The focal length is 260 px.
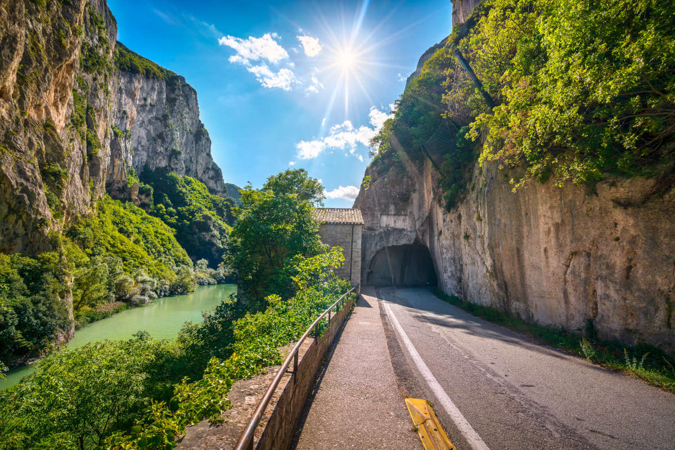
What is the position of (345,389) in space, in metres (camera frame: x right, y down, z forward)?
(0.13, 2.54, 4.07)

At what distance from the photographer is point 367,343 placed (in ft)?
21.2

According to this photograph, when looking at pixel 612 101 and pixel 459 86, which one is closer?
pixel 612 101

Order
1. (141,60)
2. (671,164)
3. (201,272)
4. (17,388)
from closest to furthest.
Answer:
(671,164) → (17,388) → (201,272) → (141,60)

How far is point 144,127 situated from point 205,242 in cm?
3070

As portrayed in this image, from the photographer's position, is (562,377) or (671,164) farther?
(671,164)

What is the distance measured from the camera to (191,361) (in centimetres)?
943

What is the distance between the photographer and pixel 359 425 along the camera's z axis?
10.3ft

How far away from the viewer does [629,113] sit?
6.23m

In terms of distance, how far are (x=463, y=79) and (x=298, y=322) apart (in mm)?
17660

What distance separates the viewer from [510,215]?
34.2 feet

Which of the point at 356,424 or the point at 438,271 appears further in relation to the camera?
the point at 438,271

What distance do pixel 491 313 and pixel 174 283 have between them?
4099 cm

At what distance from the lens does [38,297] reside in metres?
13.1

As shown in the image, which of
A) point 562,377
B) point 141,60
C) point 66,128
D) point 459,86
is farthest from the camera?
point 141,60

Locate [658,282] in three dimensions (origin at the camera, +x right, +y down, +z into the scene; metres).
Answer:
(6.96, 1.25, 5.71)

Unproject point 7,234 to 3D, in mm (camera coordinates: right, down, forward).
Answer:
(-16974, 506, 13531)

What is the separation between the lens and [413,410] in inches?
135

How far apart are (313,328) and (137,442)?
2.91m

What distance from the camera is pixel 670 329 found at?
214 inches

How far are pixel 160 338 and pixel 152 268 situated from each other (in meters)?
24.9

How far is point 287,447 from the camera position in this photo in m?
2.81

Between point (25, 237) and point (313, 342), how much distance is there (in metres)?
19.5
